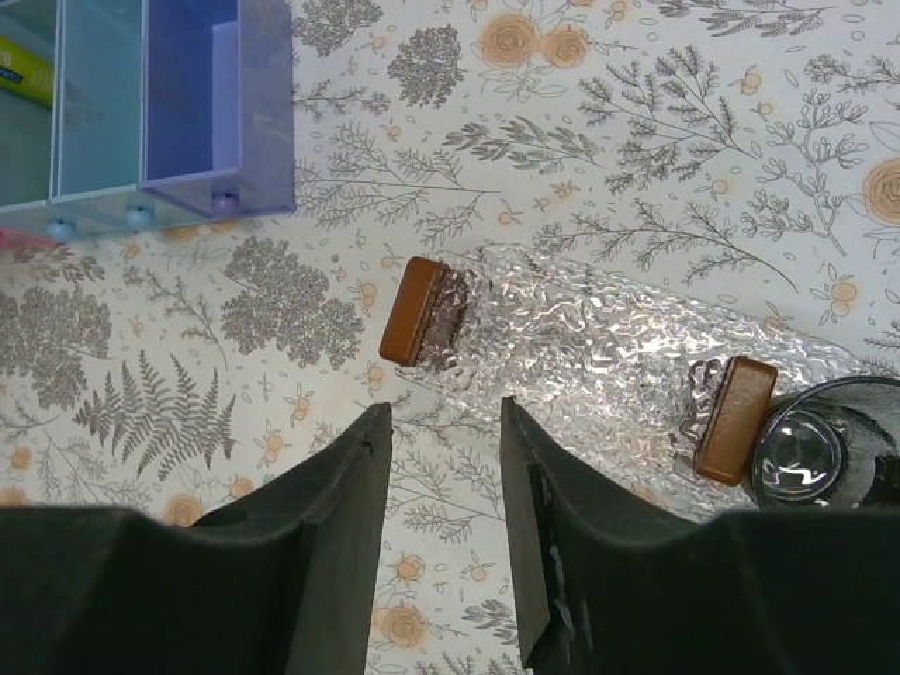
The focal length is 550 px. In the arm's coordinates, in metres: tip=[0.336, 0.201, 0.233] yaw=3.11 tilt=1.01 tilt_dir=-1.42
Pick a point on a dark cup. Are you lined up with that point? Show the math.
Dark cup: at (826, 450)
Where the gripper would land if lowered straight down: (540, 411)
Gap right in the picture: about 0.158 m
Gap up in the picture: about -0.021 m
Picture right, in the arm's axes = (cos(yaw), sin(yaw)) = (cos(3.11), sin(3.11)) = (-1.000, 0.032)
Picture up, in the arm's axes = (-sin(yaw), cos(yaw)) = (-0.032, -1.000)
Move = gap right * picture right + gap up * picture up = 0.158 * (-1.000, 0.032) + (-0.021) * (-0.032, -1.000) = (-0.157, 0.026) m
Target = tip + move = (0.336, 0.201) + (-0.157, 0.026) = (0.179, 0.227) m
Length of the move = sqrt((-0.157)^2 + 0.026^2) = 0.159 m
Lined up (within 0.02 m)? 0.159 >= 0.02, so no
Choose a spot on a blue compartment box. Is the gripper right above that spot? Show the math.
Blue compartment box: at (166, 130)
Where the gripper would land if lowered straight down: (540, 411)
Gap right in the picture: about -0.250 m
Gap up in the picture: about 0.194 m
Picture right, in the arm's axes = (cos(yaw), sin(yaw)) = (cos(3.11), sin(3.11)) = (-1.000, 0.032)
Picture up, in the arm's axes = (-sin(yaw), cos(yaw)) = (-0.032, -1.000)
Move = gap right * picture right + gap up * picture up = -0.250 * (-1.000, 0.032) + 0.194 * (-0.032, -1.000) = (0.244, -0.202) m
Target = tip + move = (0.336, 0.201) + (0.244, -0.202) = (0.580, -0.001) m
Length of the move = sqrt(0.244^2 + (-0.202)^2) = 0.317 m
Lined up (within 0.02 m)? 0.317 >= 0.02, so no
